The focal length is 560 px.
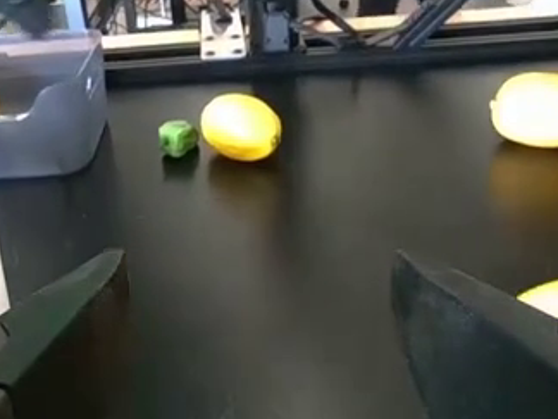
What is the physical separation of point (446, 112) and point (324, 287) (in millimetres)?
257

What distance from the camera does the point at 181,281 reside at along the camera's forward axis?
33.6cm

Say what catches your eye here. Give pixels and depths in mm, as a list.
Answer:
- grey bin (50, 126): 396 mm

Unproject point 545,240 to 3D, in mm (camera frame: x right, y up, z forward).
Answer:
(164, -19, 367)

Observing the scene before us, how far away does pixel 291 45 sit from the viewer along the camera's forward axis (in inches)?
23.89

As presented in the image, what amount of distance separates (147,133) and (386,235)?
24.1cm

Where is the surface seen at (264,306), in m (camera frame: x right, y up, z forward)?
(-0.009, -0.054, 0.320)

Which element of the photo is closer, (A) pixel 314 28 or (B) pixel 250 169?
(B) pixel 250 169

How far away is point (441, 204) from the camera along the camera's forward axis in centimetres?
40.1

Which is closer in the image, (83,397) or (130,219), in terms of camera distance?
(83,397)

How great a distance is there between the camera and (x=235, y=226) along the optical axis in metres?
0.380

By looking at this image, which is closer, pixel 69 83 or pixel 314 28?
pixel 69 83

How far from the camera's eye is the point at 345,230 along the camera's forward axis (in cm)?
37.8

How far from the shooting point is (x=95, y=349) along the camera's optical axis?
80mm

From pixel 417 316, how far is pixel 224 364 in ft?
0.671

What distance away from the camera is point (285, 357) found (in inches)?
11.42

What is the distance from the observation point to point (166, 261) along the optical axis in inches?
13.83

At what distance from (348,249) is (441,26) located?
0.404 meters
